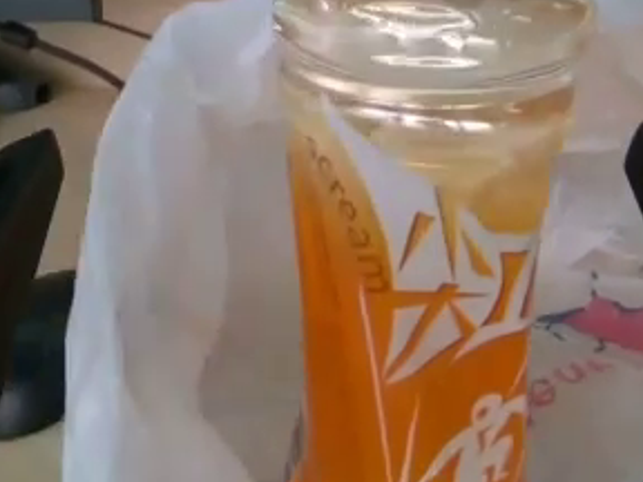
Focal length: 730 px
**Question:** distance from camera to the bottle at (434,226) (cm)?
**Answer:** around 14.1 cm

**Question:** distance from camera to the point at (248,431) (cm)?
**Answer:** around 25.5 cm

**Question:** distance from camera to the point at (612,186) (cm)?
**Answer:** around 36.8 cm

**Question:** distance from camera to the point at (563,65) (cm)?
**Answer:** around 13.3 cm

